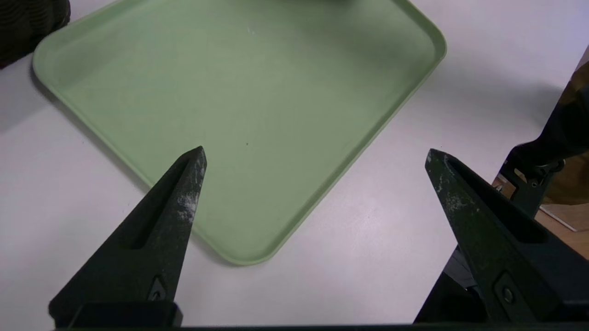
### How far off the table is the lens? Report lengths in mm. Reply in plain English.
The lens's height over the table is 267 mm.

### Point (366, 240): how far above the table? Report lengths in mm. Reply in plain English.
Measured up from the table, point (366, 240) is at 0 mm.

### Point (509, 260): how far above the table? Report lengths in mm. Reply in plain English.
Relative to the table, the height of point (509, 260) is 203 mm.

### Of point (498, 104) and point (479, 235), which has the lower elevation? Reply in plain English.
The one that's lower is point (498, 104).

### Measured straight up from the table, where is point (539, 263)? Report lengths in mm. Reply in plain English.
Relative to the table, the height of point (539, 263) is 210 mm.

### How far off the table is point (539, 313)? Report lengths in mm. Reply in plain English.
Measured up from the table, point (539, 313) is at 208 mm.

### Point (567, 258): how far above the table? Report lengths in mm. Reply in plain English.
Relative to the table, the height of point (567, 258) is 210 mm.

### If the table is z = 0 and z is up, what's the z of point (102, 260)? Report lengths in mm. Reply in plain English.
Point (102, 260) is 184 mm above the table.

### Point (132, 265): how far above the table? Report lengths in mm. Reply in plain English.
Point (132, 265) is 186 mm above the table.

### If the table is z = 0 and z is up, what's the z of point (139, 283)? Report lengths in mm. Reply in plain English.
Relative to the table, the height of point (139, 283) is 188 mm.

